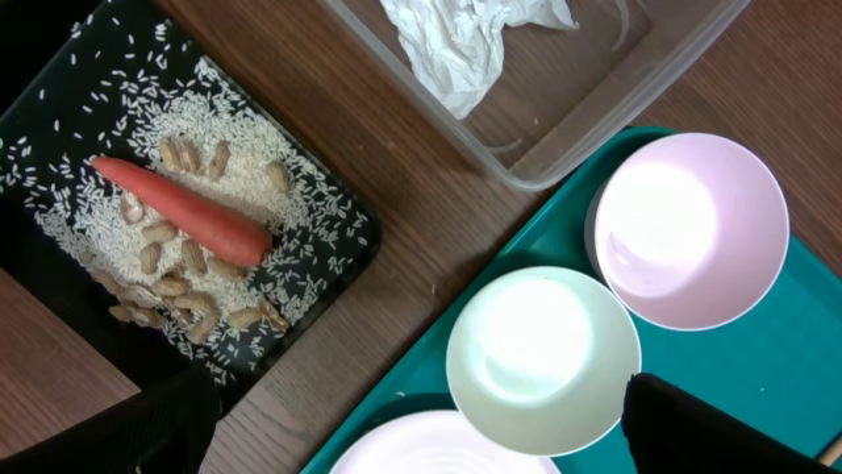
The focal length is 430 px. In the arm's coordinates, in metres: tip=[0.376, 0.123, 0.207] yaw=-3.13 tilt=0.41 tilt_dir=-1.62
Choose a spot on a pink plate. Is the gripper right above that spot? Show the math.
Pink plate: at (428, 443)
Going straight down, the gripper lands at: (413, 271)
Gap right in the picture ≈ 0.011 m
Gap up in the picture ≈ -0.123 m
Picture right, in the arm's axes = (cos(yaw), sin(yaw)) = (cos(-3.13), sin(-3.13)) = (-1.000, -0.012)
Picture up, in the arm's axes = (-sin(yaw), cos(yaw)) = (0.012, -1.000)
Move = gap right × picture right + gap up × picture up = 0.011 × (-1.000, -0.012) + (-0.123) × (0.012, -1.000) = (-0.012, 0.123) m
New position = tip + move = (0.376, 0.123) + (-0.012, 0.123) = (0.364, 0.246) m
Distance to move = √((-0.012)² + 0.123²) = 0.124 m
Lined up (within 0.02 m)? 0.124 ≥ 0.02, so no
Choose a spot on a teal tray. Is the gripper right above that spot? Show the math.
Teal tray: at (758, 366)
Going straight down, the gripper lands at: (413, 271)
Gap right in the picture ≈ 0.251 m
Gap up in the picture ≈ -0.068 m
Picture right, in the arm's axes = (cos(yaw), sin(yaw)) = (cos(-3.13), sin(-3.13)) = (-1.000, -0.012)
Picture up, in the arm's axes = (-sin(yaw), cos(yaw)) = (0.012, -1.000)
Move = gap right × picture right + gap up × picture up = 0.251 × (-1.000, -0.012) + (-0.068) × (0.012, -1.000) = (-0.252, 0.065) m
New position = tip + move = (0.376, 0.123) + (-0.252, 0.065) = (0.124, 0.188) m
Distance to move = √((-0.252)² + 0.065²) = 0.260 m
Lined up (within 0.02 m)? 0.260 ≥ 0.02, so no
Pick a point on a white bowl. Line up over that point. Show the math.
White bowl: at (545, 342)
Going straight down, the gripper lands at: (413, 271)
Gap right in the picture ≈ 0.091 m
Gap up in the picture ≈ -0.048 m
Picture right, in the arm's axes = (cos(yaw), sin(yaw)) = (cos(-3.13), sin(-3.13)) = (-1.000, -0.012)
Picture up, in the arm's axes = (-sin(yaw), cos(yaw)) = (0.012, -1.000)
Move = gap right × picture right + gap up × picture up = 0.091 × (-1.000, -0.012) + (-0.048) × (0.012, -1.000) = (-0.092, 0.047) m
New position = tip + move = (0.376, 0.123) + (-0.092, 0.047) = (0.284, 0.170) m
Distance to move = √((-0.092)² + 0.047²) = 0.103 m
Already lined up (within 0.02 m)? 0.103 ≥ 0.02, so no
